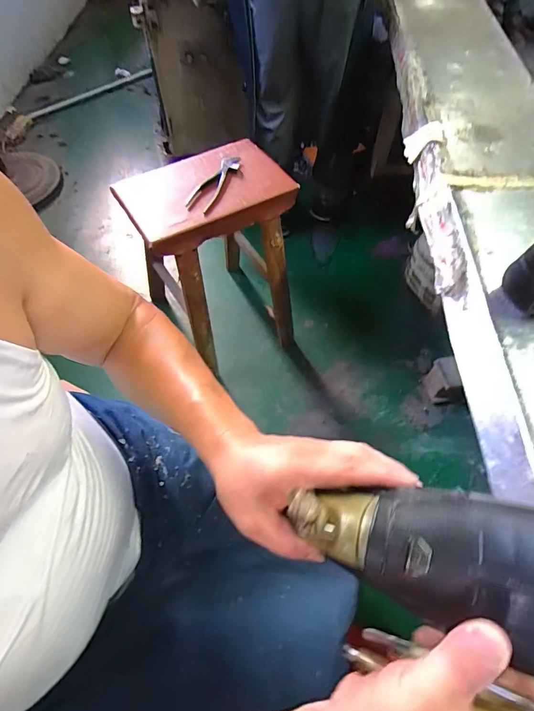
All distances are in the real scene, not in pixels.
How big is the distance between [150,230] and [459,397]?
0.89m

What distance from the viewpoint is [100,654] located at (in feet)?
1.30

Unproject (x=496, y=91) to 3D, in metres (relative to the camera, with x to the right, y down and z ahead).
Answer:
(0.412, -0.474, 0.686)

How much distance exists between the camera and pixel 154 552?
47.3cm

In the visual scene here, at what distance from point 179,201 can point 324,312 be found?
0.62 meters

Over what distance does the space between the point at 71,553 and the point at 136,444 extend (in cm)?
17.3

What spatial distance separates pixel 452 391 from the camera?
1049 millimetres

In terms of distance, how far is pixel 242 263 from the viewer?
4.393 feet

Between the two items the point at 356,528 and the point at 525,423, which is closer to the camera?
the point at 356,528

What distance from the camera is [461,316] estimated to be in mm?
472

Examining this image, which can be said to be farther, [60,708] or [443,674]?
[60,708]

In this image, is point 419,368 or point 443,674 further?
point 419,368

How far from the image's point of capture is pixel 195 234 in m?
0.80

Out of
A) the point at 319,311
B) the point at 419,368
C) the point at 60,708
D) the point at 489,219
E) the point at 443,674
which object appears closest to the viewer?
the point at 443,674

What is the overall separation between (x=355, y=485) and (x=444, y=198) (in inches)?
18.48

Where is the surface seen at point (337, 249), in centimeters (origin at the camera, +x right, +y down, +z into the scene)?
(27.7, -41.7, 149.8)

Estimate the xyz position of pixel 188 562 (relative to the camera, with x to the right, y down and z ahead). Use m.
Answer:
(-0.099, 0.261, 0.480)

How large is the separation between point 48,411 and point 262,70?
136.7 centimetres

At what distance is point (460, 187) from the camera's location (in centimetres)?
56.3

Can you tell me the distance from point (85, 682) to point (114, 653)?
1.26 inches

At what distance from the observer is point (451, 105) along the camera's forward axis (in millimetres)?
710

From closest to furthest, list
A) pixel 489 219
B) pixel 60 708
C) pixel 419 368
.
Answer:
pixel 60 708, pixel 489 219, pixel 419 368

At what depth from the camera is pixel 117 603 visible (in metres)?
0.43
